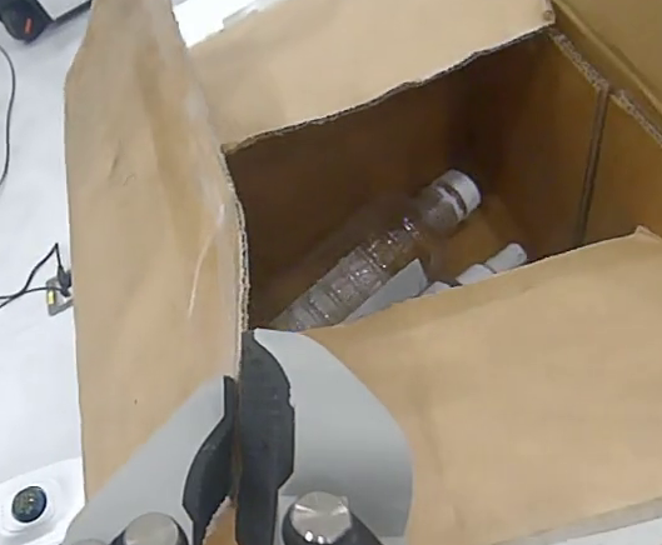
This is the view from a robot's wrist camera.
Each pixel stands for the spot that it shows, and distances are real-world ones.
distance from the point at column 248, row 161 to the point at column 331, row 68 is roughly 6.3 cm
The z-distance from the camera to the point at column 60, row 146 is 172.6 cm.
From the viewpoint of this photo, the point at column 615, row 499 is 16.8 cm away.
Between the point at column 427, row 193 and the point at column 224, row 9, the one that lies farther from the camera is the point at column 224, row 9.
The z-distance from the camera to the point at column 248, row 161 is 32.7 cm.
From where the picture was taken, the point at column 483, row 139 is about 38.4 cm away.
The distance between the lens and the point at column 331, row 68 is 29.8 cm.
